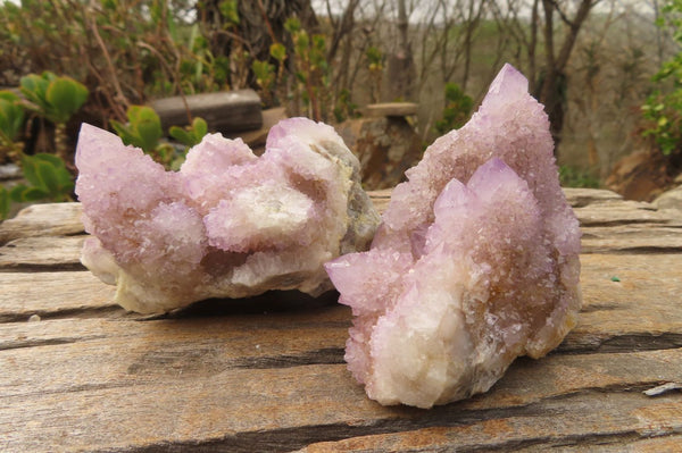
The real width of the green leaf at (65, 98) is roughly 4.6 centimeters.
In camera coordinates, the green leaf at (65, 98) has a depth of 86.1 centimeters.
